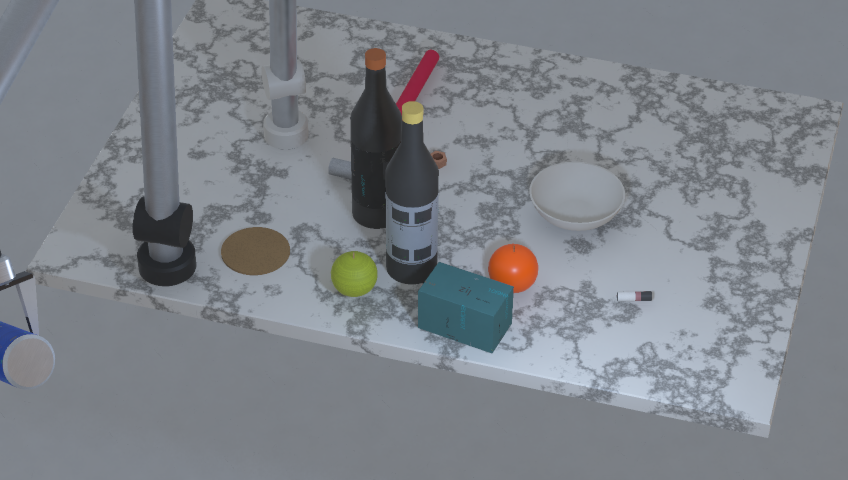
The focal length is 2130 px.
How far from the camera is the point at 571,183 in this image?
3.287 metres

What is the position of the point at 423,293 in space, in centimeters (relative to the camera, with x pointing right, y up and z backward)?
(-0.1, -7.6, -301.8)

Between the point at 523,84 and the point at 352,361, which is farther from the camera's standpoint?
the point at 352,361

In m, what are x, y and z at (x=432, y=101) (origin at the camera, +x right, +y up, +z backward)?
(0.014, 0.225, -3.460)

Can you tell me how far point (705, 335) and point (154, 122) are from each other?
0.841 meters

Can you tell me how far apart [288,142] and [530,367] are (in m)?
0.599

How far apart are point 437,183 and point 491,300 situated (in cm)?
18.6

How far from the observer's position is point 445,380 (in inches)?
169.32

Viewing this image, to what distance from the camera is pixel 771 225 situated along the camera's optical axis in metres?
3.241

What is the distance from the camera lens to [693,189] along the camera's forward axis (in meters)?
3.302

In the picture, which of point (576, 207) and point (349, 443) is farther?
point (349, 443)

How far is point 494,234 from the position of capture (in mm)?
3221

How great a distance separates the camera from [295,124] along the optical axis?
11.013 feet

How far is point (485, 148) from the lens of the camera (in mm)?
3372

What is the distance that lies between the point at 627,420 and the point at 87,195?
1384mm

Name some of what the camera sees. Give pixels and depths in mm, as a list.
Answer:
- bottle (411,203): 3032 mm
- bowl (577,195): 3282 mm

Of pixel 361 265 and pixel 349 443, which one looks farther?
pixel 349 443

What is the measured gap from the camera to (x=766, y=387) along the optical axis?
298.7cm
